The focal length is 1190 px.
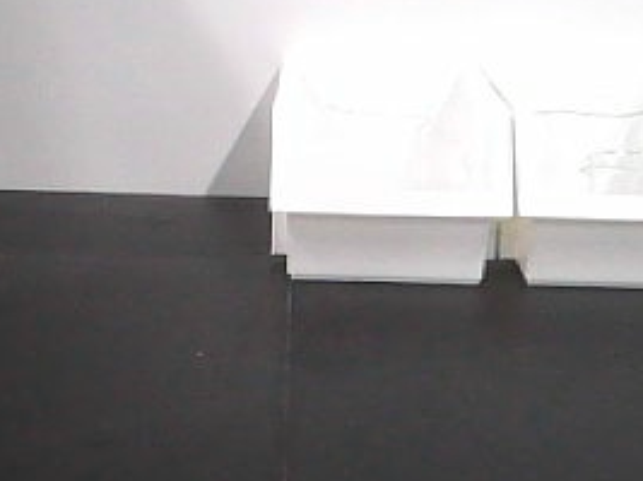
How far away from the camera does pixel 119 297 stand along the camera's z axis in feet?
2.409

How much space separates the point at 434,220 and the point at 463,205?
2.0 centimetres

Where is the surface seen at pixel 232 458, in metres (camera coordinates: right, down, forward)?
(-0.041, 0.100, 0.541)

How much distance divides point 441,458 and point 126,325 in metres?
0.223

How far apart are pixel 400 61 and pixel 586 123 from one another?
0.181m

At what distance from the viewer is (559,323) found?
0.715 meters

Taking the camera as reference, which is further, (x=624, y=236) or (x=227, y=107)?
(x=227, y=107)

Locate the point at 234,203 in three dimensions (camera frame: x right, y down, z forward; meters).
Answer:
(-0.069, -0.029, 0.945)

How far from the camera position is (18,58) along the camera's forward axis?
3.052ft

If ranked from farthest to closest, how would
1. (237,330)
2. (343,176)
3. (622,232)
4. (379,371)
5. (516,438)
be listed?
1. (343,176)
2. (622,232)
3. (237,330)
4. (379,371)
5. (516,438)

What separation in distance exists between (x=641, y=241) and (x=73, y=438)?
0.394m

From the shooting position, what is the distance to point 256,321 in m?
0.703

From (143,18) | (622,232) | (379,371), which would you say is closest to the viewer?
(379,371)

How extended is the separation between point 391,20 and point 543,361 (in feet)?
1.200

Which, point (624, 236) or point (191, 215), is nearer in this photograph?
point (624, 236)

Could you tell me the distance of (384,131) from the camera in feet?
2.971

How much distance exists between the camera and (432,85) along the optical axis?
932 mm

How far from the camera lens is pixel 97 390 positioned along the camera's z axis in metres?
0.604

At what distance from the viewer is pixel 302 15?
0.928 meters

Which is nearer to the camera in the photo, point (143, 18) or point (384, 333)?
point (384, 333)

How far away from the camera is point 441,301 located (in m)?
0.745

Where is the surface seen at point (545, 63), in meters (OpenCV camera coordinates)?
(0.173, -0.137, 0.947)

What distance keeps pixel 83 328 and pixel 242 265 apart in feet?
0.485
